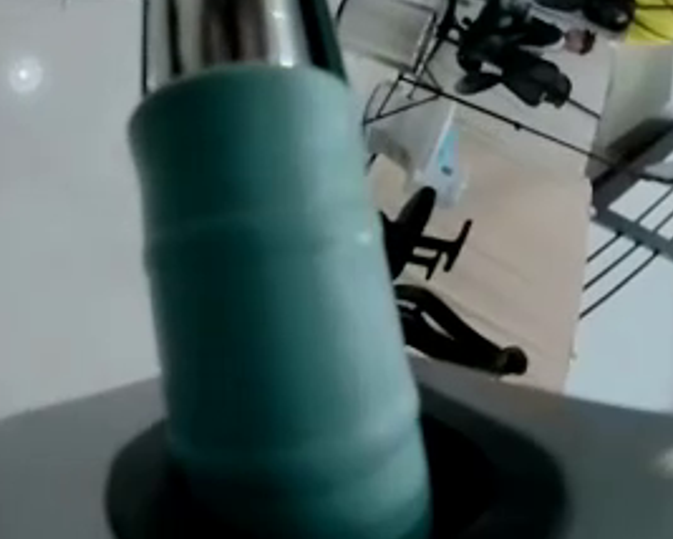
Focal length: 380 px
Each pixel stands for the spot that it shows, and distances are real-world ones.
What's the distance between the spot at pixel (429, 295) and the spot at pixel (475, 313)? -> 0.87 m
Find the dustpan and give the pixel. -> Can't see any dustpan
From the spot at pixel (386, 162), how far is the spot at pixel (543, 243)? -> 1.29 m
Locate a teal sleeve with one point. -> (268, 285)
